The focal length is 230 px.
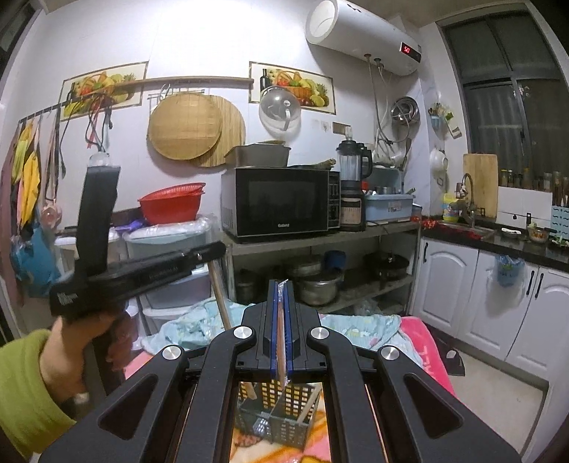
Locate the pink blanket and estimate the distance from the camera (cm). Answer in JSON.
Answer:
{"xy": [426, 340], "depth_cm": 50.5}

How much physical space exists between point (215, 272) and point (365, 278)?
4.109 ft

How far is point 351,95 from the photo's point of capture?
1.35m

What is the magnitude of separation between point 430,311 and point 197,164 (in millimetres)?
1652

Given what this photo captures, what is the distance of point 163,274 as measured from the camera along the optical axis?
147 mm

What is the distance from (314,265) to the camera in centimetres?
110.1

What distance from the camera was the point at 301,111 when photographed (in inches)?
48.60

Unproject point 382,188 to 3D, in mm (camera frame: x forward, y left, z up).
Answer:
(1232, -574, 249)

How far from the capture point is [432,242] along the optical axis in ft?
3.93

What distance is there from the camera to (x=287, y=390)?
1.034 feet

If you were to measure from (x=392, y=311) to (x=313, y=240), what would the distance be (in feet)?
2.79

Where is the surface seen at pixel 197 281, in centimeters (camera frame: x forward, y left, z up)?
(83.4, 34.2, -19.7)

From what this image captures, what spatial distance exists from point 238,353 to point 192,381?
0.02m

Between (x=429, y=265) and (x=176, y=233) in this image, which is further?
(x=429, y=265)

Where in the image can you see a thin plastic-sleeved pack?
(281, 359)

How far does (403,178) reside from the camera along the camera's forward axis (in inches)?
62.72

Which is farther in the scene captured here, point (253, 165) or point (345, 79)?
point (345, 79)

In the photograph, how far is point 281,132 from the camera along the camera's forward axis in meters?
1.19

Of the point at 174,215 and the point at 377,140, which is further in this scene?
the point at 377,140
